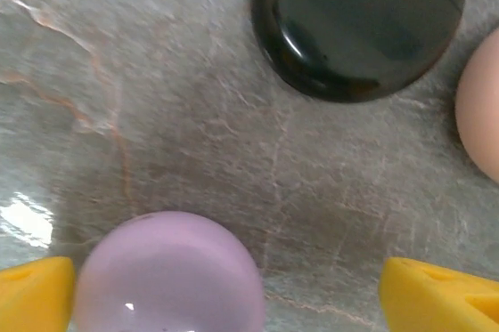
**Given the lilac disc at pixel (170, 288) and the black disc at pixel (356, 12), which one is closer to the end-effector's fingertips?**
lilac disc

**left or right: the pink disc at pixel (486, 118) position relative to gripper in the image?**
right

**To place the black disc at pixel (356, 12) at the pink disc at pixel (486, 118), would a person move it down or up in the picture?**
down

